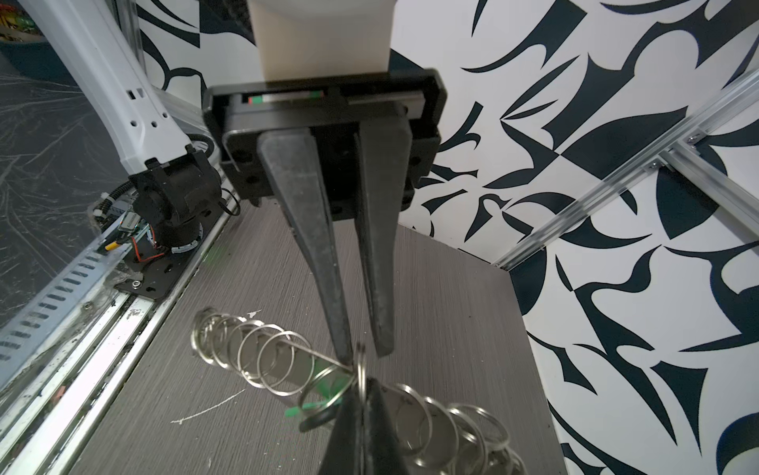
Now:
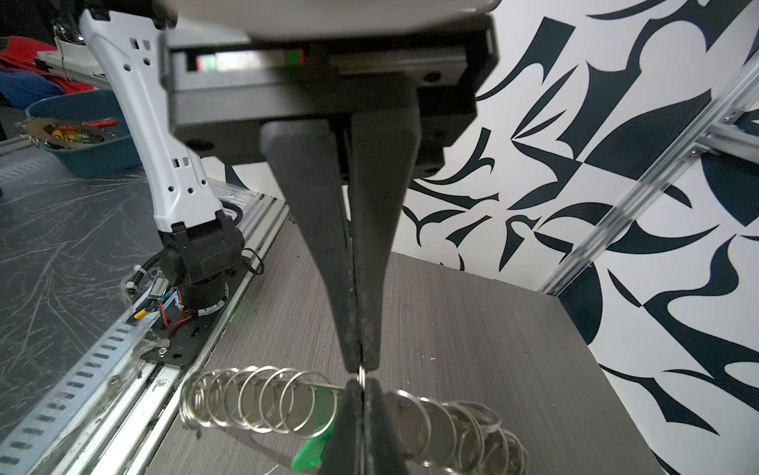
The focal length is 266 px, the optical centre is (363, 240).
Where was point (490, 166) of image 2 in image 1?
[475, 142]
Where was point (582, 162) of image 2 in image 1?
[559, 154]
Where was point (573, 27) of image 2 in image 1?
[584, 14]
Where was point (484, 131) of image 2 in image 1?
[476, 105]
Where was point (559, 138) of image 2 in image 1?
[544, 127]
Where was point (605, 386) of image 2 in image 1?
[527, 350]
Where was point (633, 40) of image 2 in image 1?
[636, 41]
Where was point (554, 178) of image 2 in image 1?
[531, 165]
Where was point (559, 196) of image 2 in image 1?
[531, 183]
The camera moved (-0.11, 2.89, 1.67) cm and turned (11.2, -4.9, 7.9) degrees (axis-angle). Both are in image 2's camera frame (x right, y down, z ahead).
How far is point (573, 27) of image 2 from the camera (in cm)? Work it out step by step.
Match in image 1: (584, 14)
Lens distortion: small, but non-square pixels can throw off triangulation
Depth ≈ 43.8 cm
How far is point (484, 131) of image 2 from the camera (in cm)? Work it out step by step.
Match in image 1: (476, 105)
Lens distortion: small, but non-square pixels can throw off triangulation
Depth ≈ 54.1 cm
